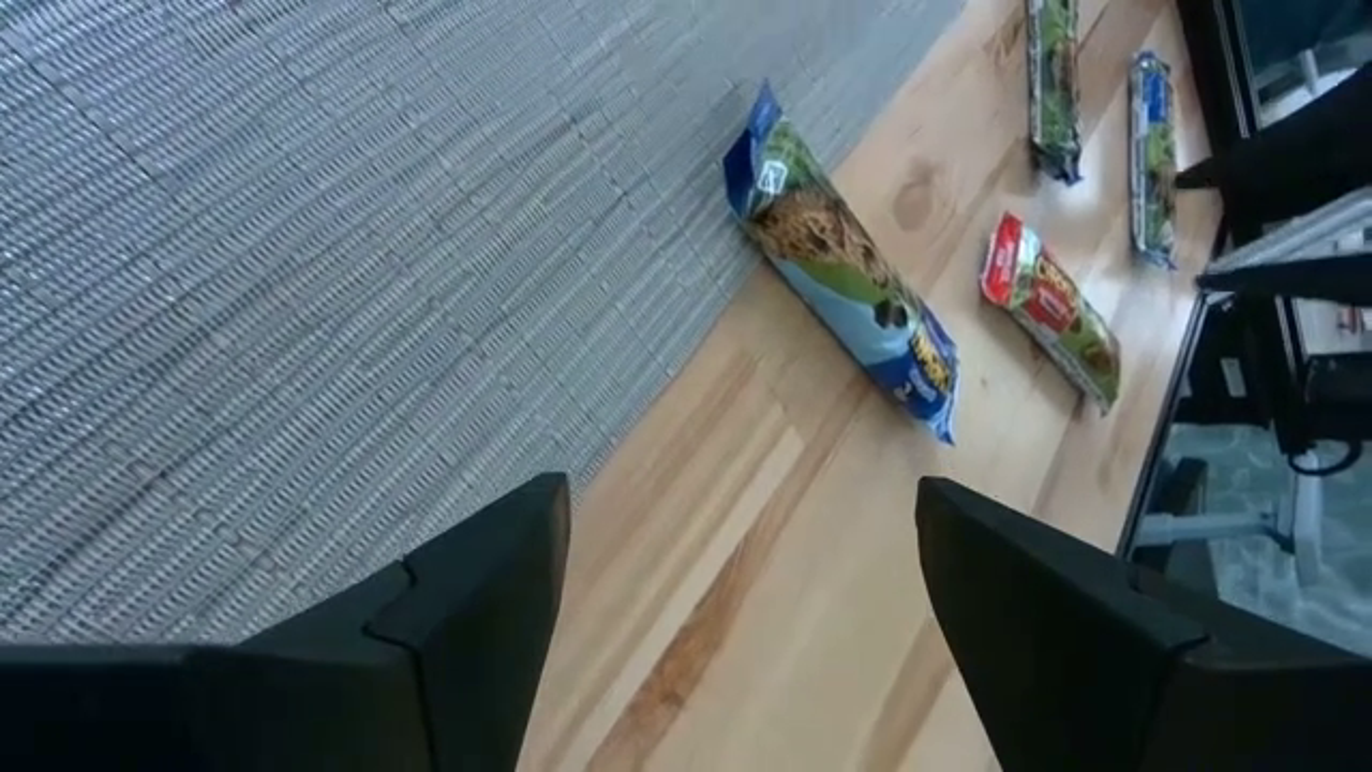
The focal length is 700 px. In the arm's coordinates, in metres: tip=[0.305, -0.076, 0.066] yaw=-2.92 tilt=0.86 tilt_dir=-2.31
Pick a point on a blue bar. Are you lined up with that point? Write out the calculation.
Blue bar: pixel (841, 256)
Going straight down, the gripper lands at: (540, 499)
Offset right in the image ≈ 0.081 m
Offset up in the image ≈ 0.067 m
Image right, in the arm's axes = (cos(yaw), sin(yaw)) = (cos(-2.92), sin(-2.92)) = (-0.976, -0.220)
Image up, in the arm's axes = (-sin(yaw), cos(yaw)) = (0.220, -0.976)
Move = offset right × image right + offset up × image up = 0.081 × (-0.976, -0.220) + 0.067 × (0.220, -0.976) = (-0.064, -0.083) m
Goal = tip + move = (0.305, -0.076) + (-0.064, -0.083) = (0.241, -0.159) m
Length of the move = √((-0.064)² + (-0.083)²) = 0.105 m
Lined up (within 0.02 m)? 0.105 ≥ 0.02, so no
